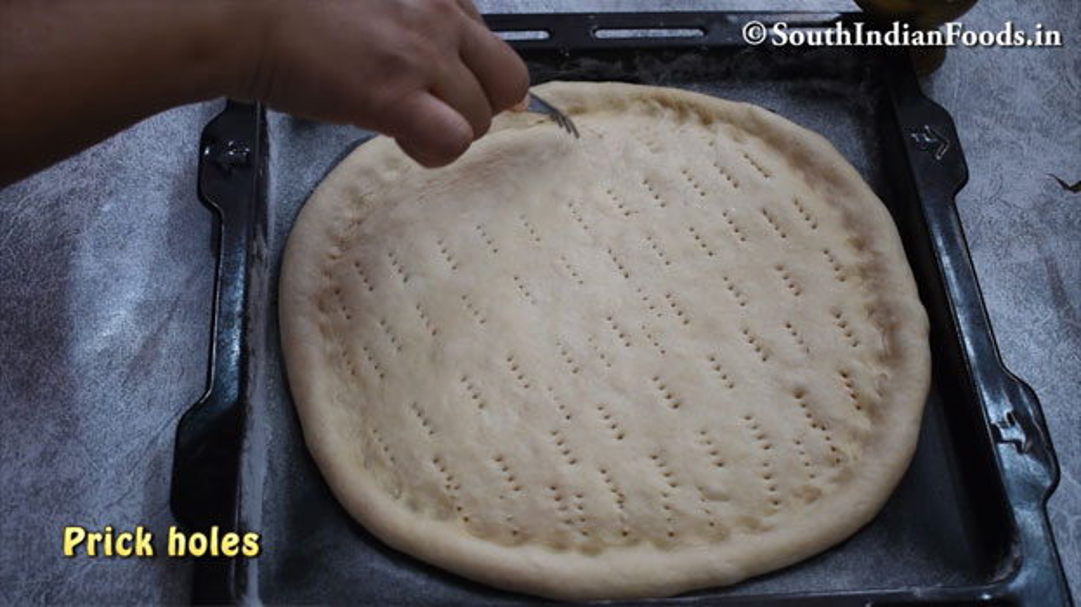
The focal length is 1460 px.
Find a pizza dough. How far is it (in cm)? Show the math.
Position in the image: (604, 344)
Edge pixels: (287, 344), (927, 349)
Size in pixels = √((927 − 287)² + (349 − 344)²) = 640 px
True size ≈ 33.0 cm
Depth = focal length × true size ÷ size in pixels = 1460 × 33.0 ÷ 640 = 75.3 cm
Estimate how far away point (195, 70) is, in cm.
61.6
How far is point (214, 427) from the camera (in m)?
0.706
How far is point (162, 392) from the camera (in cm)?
76.5
